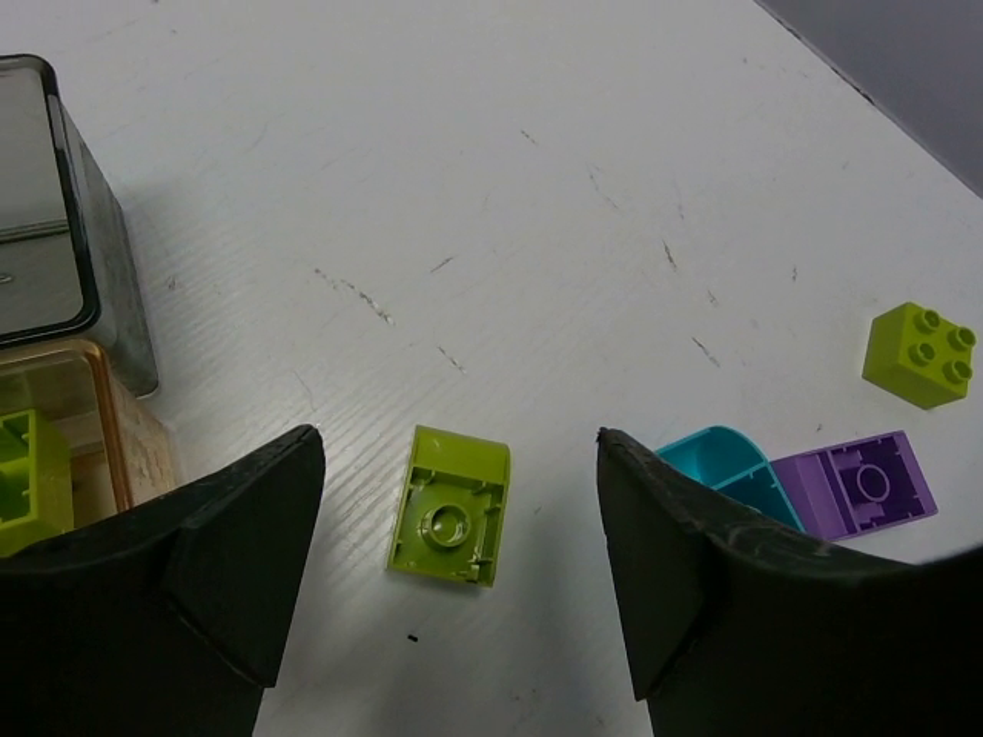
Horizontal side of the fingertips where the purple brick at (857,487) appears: right
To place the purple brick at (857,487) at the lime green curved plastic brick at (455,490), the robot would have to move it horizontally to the left in the image.
